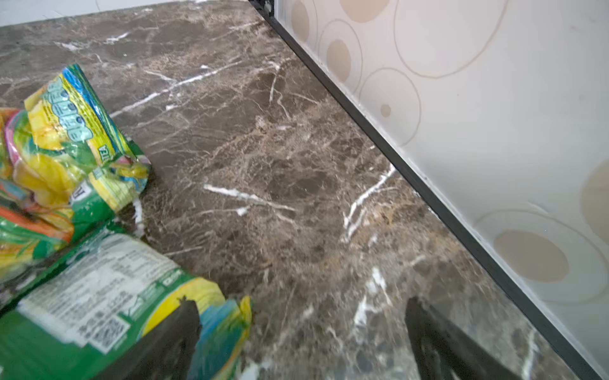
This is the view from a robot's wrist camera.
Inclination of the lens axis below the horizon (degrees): 61
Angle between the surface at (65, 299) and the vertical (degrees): 56
